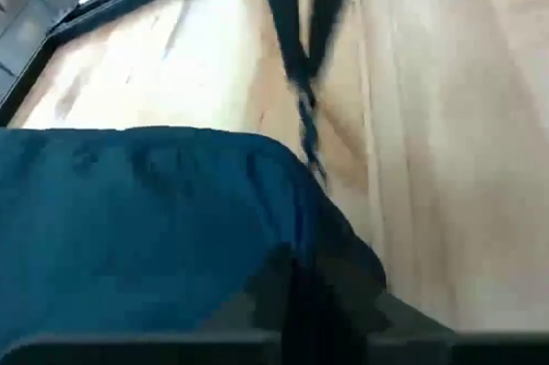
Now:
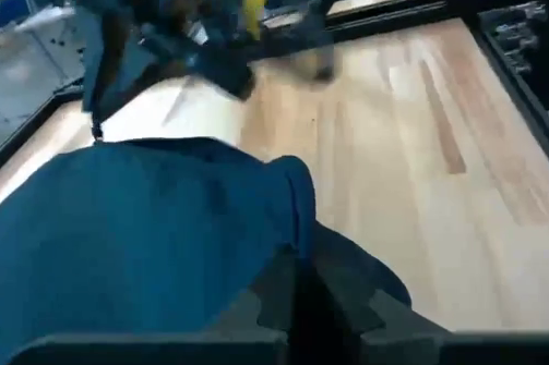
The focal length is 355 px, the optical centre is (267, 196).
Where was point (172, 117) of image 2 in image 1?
[175, 42]
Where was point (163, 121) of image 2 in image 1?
[164, 49]
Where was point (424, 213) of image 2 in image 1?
[545, 100]
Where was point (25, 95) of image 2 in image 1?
hidden
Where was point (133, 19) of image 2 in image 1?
out of view
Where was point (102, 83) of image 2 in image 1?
moved
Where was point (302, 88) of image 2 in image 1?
out of view
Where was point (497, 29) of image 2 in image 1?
out of view
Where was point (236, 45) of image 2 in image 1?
moved
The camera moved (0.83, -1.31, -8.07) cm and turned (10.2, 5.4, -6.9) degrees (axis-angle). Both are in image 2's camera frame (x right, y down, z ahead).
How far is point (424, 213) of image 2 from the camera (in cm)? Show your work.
In image 1: (545, 100)
Lens distortion: small
Without the rotation = (545, 100) rotated by (-10.2, -5.4, 6.9) degrees = (494, 198)
Shift in x = 494 - 424 = 70 px
Pixels from centre = 494 - 267 = 227 px
Depth = (focal length * move right - pixels from centre * move ahead) / shift = (355 * 0.83 - 227 * (-8.07)) / 70 = (294.65 - (-1831.89)) / 70 = 2126.54 / 70 = 30.4 cm
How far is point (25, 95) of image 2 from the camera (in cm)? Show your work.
In image 1: hidden, so can't triangulate
Depth by eye ~ 344.4 cm
